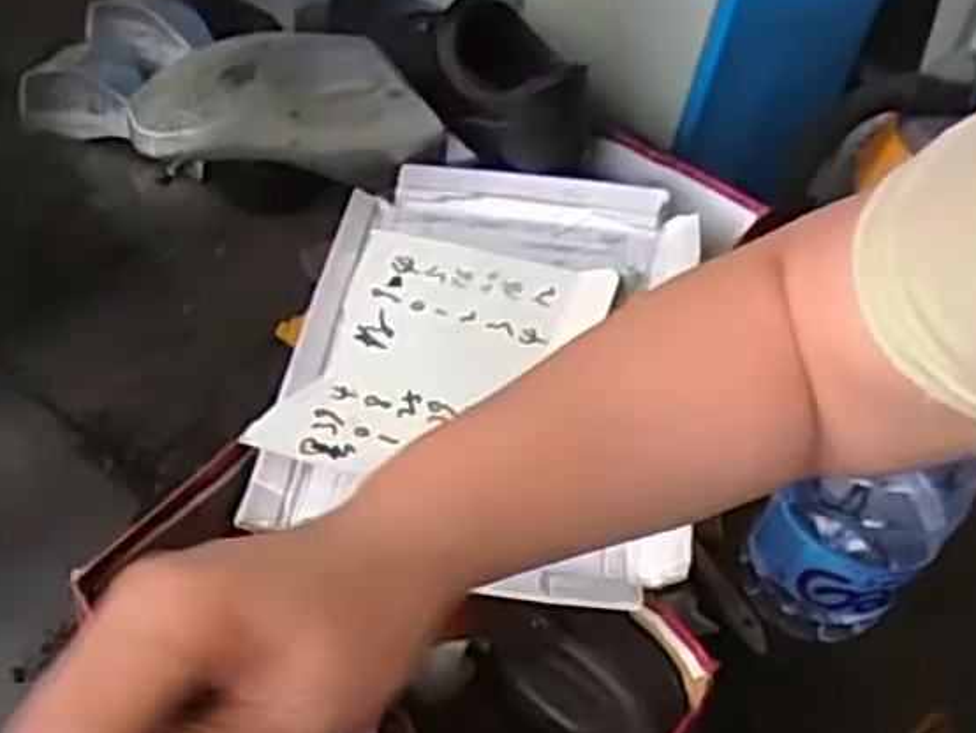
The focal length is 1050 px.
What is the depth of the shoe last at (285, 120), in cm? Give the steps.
Edge pixels: (131, 98), (445, 139)
Actual size ≈ 21.7 cm
Apparent size = sqrt((445 - 131)^2 + (139 - 98)^2) = 317 px
Depth = focal length * actual size / apparent size = 1050 * 21.7 / 317 = 71.9 cm
